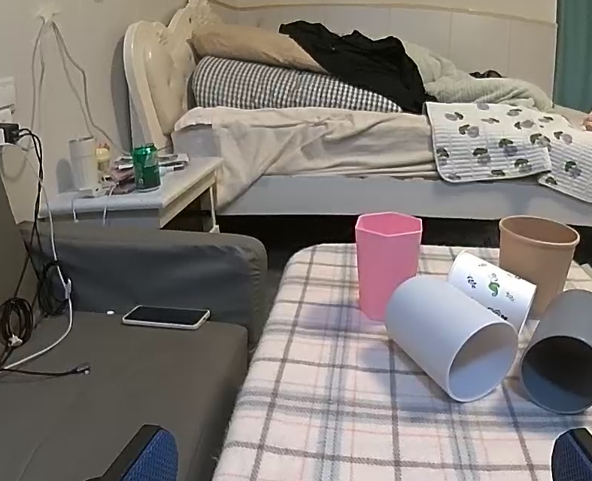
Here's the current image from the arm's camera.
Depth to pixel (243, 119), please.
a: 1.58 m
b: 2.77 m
a
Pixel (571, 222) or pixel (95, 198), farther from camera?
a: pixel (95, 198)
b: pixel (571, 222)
b
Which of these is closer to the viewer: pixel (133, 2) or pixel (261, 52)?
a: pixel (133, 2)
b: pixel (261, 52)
a
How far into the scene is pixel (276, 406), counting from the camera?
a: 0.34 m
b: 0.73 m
a
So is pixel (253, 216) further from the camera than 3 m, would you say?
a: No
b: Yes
a
